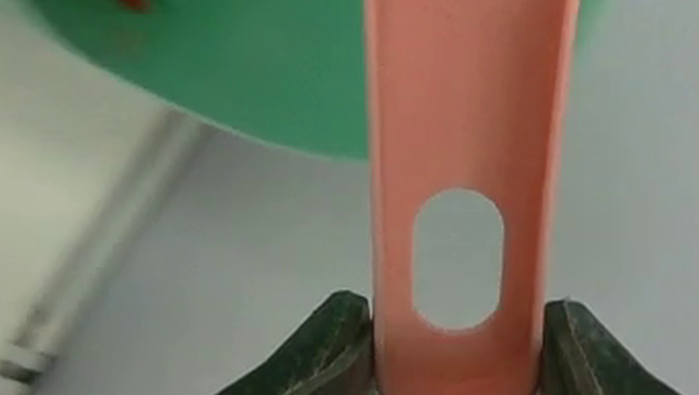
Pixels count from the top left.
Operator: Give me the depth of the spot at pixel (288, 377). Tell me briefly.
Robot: That's 10.6 cm.
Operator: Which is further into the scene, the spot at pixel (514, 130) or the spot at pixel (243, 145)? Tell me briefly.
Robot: The spot at pixel (243, 145) lies farther out.
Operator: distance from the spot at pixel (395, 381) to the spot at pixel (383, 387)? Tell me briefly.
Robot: They're about 0.2 cm apart.
